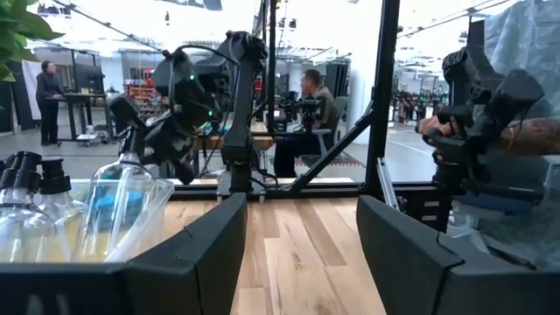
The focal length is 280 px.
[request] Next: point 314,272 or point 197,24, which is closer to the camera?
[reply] That's point 314,272.
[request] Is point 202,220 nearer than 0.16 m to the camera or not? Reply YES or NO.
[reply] YES.
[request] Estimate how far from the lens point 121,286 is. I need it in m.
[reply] Close to 0.034 m.
